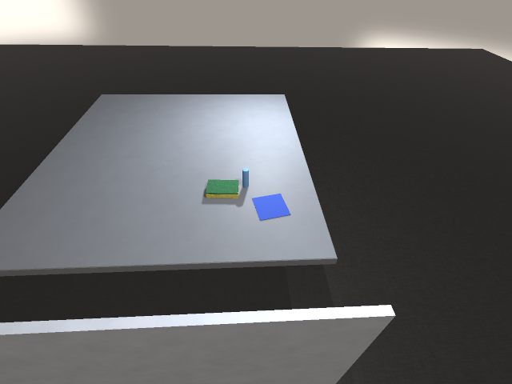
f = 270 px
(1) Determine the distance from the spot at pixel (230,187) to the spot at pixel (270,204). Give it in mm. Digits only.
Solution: 148
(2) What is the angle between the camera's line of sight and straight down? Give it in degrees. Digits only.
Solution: 47
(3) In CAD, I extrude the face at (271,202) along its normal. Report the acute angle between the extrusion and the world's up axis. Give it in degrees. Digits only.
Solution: 0
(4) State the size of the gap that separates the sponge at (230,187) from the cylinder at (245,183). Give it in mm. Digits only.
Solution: 13
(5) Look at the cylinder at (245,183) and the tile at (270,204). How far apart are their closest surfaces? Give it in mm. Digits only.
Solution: 56
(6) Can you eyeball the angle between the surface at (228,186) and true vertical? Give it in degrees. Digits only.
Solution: 90
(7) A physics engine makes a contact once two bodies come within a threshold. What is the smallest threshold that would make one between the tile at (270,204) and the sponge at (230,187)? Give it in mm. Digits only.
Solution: 47
